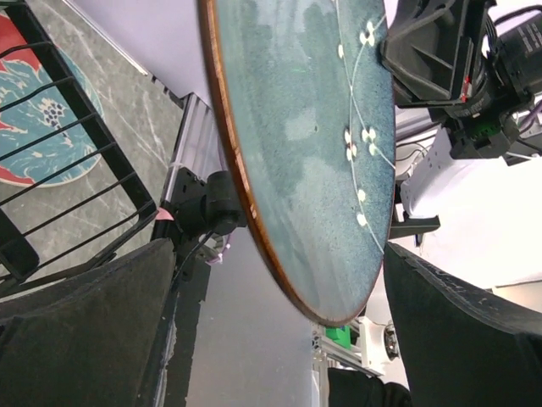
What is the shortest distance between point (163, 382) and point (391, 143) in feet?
1.489

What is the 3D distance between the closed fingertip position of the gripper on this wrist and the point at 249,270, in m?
0.619

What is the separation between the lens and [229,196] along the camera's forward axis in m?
0.546

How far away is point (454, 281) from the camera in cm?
9.6

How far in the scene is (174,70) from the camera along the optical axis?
0.727 meters

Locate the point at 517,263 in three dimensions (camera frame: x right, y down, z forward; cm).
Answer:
(138.0, 33.4, 195.1)

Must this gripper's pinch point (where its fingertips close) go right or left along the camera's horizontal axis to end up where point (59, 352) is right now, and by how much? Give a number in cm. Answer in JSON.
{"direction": "left", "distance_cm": 4.6}

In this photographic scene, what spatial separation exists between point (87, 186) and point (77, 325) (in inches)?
18.65

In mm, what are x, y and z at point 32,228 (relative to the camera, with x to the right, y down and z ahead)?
(-273, 29, 432)

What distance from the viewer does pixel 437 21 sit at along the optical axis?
26.9 centimetres

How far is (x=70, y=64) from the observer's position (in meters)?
0.536

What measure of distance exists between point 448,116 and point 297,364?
2.016 feet

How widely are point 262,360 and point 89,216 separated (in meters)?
0.419

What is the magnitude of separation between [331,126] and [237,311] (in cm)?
56.4

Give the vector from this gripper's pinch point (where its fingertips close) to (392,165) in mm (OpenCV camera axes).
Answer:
(79, -44, 92)

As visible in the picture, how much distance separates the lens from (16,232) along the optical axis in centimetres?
36.1

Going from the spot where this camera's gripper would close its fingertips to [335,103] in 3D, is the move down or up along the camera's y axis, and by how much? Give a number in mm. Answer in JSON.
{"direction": "up", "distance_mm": 71}

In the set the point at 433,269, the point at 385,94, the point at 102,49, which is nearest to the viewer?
the point at 433,269

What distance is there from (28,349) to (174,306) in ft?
1.710

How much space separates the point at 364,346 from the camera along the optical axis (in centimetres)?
108.4

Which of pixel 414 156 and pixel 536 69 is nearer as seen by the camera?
pixel 536 69

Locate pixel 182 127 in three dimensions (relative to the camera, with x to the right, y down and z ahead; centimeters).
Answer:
(-17.0, -14.7, 71.9)

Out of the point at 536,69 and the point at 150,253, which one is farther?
the point at 536,69

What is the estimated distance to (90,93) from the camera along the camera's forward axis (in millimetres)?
553

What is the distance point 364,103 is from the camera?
21.9cm

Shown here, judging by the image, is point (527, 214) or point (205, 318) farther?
point (527, 214)

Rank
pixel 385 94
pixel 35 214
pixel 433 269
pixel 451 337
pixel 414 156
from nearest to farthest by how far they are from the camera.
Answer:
pixel 451 337
pixel 433 269
pixel 385 94
pixel 35 214
pixel 414 156
